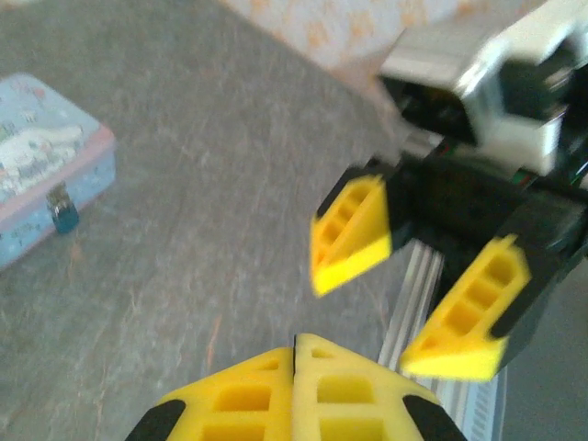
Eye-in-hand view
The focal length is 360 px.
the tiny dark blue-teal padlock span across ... 2.2 cm
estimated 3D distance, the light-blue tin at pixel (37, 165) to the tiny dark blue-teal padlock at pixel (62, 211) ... 5.3 cm
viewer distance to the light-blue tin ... 34.0 cm
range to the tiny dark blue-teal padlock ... 37.1 cm
